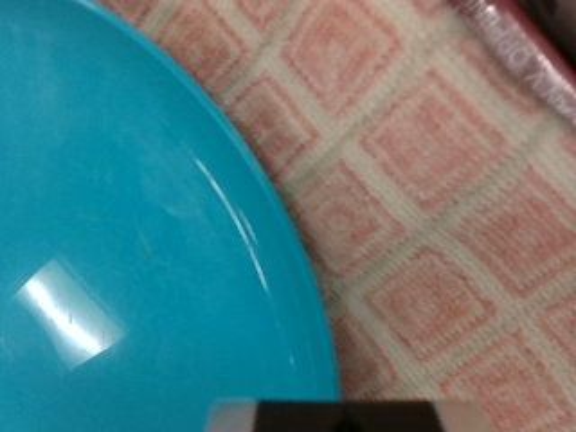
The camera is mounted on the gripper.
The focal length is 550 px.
what depth is the point at (537, 222) at Answer: ~90 mm
what depth is the point at (540, 193) at Answer: ~90 mm
what depth is the point at (288, 47) at Answer: ~107 mm
what depth is the point at (76, 152) at Answer: ~121 mm
what depth is the point at (512, 344) at Answer: ~94 mm
